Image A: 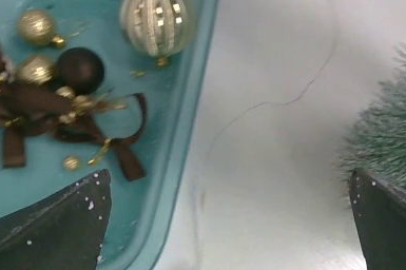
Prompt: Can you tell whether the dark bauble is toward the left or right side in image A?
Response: Left

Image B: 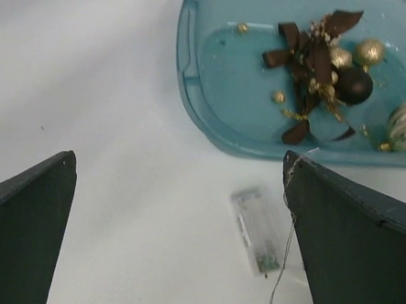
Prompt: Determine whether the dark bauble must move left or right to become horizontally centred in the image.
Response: Left

